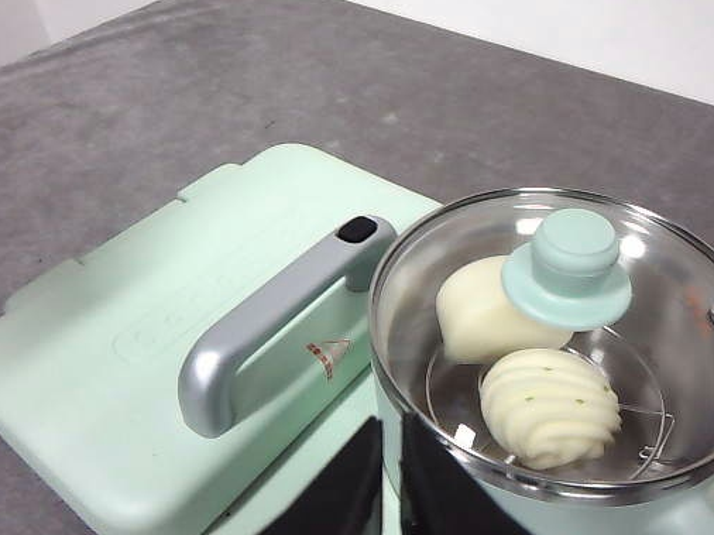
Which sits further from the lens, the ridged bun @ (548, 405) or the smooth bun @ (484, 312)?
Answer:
the smooth bun
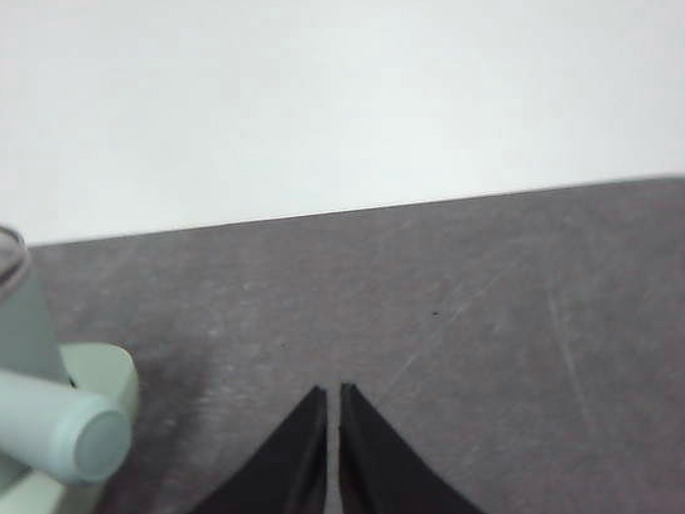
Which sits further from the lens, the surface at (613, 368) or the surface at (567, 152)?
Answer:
the surface at (567, 152)
